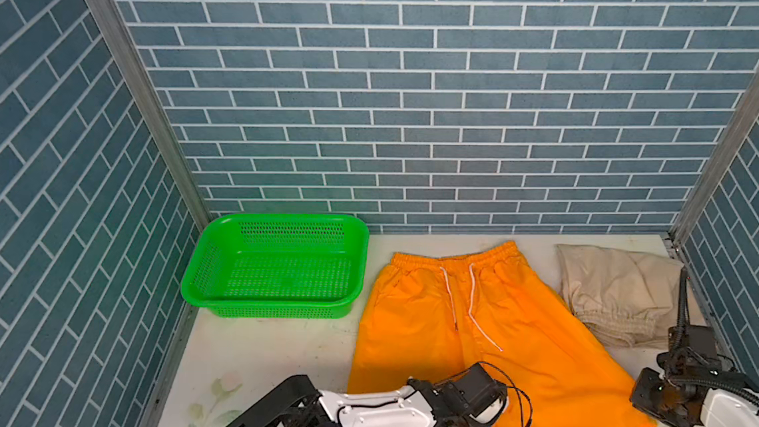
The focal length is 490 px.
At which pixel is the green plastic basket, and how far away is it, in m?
(252, 266), 1.182 m
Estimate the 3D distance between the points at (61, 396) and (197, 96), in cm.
61.0
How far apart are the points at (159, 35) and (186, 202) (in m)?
0.384
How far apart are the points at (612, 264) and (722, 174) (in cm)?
31.4
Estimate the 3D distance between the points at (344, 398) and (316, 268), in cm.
67.5
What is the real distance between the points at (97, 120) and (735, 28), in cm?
115.6
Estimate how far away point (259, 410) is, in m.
0.507
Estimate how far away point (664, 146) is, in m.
1.089
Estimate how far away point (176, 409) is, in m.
0.955
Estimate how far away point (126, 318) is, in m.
0.931
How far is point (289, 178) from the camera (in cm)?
115.9
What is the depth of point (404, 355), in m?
1.022
